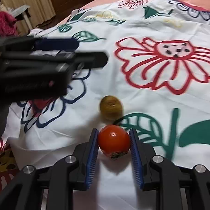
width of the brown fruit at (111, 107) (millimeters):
26
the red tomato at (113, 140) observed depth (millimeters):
107
